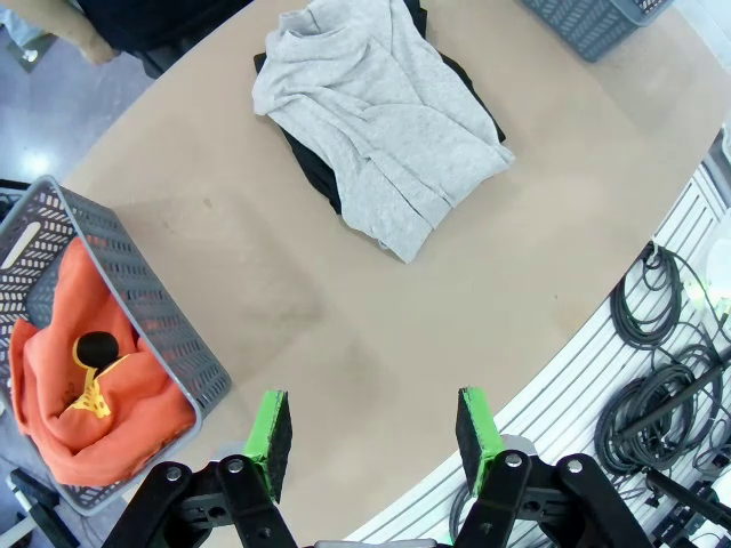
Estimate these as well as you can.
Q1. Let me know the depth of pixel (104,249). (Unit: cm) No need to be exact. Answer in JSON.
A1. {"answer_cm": 36}

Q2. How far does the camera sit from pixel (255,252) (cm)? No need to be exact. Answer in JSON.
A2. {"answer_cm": 45}

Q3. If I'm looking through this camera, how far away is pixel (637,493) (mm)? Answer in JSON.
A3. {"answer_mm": 577}

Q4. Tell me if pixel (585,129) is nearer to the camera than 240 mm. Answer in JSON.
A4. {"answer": false}

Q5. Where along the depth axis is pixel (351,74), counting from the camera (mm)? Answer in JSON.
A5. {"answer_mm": 398}

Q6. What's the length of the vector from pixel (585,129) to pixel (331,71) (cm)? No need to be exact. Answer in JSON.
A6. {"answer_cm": 33}

